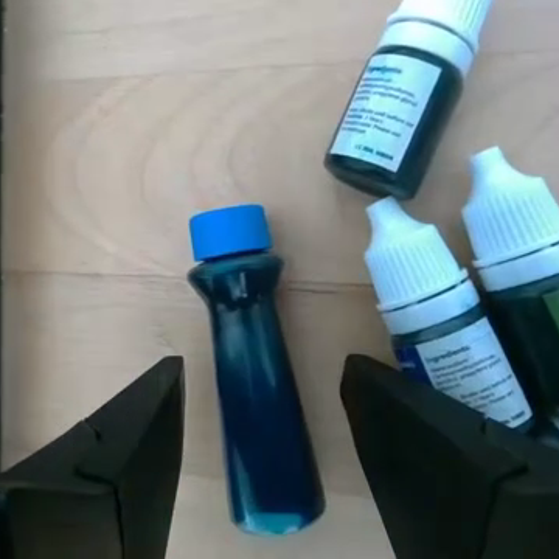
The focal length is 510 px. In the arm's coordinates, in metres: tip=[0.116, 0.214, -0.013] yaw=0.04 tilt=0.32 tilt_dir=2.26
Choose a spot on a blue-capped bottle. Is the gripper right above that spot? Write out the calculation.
Blue-capped bottle: at (250, 373)
Spot straight below the gripper: (263, 372)
Error right in the image ≈ -0.001 m
Error up in the image ≈ 0.002 m
Image right, in the arm's axes = (cos(yaw), sin(yaw)) = (cos(0.04), sin(0.04)) = (0.999, 0.040)
Image up, in the arm's axes = (-sin(yaw), cos(yaw)) = (-0.040, 0.999)
Move = error right * image right + error up * image up = -0.001 * (0.999, 0.040) + 0.002 * (-0.040, 0.999) = (-0.001, 0.002) m
Target = tip + move = (0.116, 0.214) + (-0.001, 0.002) = (0.115, 0.216) m
Length of the move = sqrt((-0.001)^2 + 0.002^2) = 0.002 m
Lined up (within 0.02 m)? 0.002 < 0.02, so yes
